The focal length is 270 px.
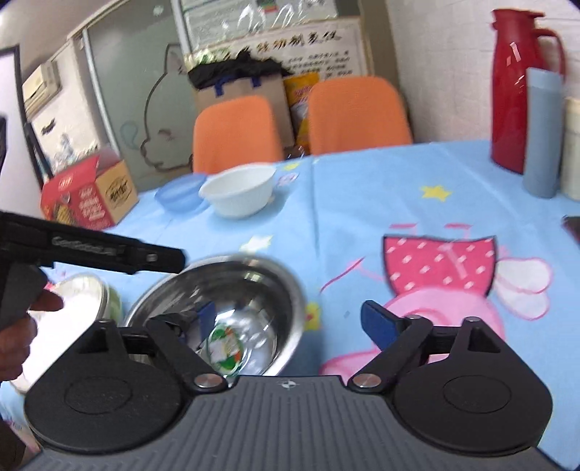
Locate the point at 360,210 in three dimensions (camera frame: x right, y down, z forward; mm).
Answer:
(88, -32, 332)

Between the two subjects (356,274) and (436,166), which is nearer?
(356,274)

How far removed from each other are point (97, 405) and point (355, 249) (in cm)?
25.7

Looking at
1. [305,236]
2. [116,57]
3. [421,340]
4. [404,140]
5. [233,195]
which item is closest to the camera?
[421,340]

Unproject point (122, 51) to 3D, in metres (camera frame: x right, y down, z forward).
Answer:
(-1.050, -1.156, 1.157)

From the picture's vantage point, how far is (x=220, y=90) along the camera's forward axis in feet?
3.645

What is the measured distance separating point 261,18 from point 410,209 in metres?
1.345

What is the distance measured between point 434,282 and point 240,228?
247 millimetres

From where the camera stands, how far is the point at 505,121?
0.319 metres

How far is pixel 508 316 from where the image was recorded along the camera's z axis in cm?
15.5

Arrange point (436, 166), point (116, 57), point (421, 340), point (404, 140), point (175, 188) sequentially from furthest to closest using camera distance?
point (116, 57) > point (404, 140) > point (175, 188) > point (436, 166) > point (421, 340)

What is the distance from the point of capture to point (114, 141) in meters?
1.503

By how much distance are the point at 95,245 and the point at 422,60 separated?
117.5 cm

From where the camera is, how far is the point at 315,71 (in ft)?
3.939

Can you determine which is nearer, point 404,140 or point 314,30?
point 404,140

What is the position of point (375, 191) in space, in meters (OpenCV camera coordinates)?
(0.121, -0.062, 0.365)

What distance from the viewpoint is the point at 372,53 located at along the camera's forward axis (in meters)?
1.109

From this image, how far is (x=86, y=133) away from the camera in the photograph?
1.476 metres

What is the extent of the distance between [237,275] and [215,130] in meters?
0.912

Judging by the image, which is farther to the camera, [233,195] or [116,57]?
[116,57]

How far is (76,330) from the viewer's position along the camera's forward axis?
0.745 feet

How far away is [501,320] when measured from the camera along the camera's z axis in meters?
0.154

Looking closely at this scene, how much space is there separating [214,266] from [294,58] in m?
1.352
